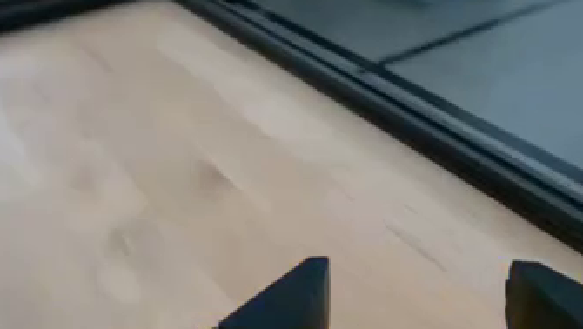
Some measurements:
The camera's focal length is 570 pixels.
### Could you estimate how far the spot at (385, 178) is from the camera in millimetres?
about 352 millimetres

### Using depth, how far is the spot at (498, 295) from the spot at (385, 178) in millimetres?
about 112 millimetres

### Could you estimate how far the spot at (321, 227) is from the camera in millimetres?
about 321 millimetres

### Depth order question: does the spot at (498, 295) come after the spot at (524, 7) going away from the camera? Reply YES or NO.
NO

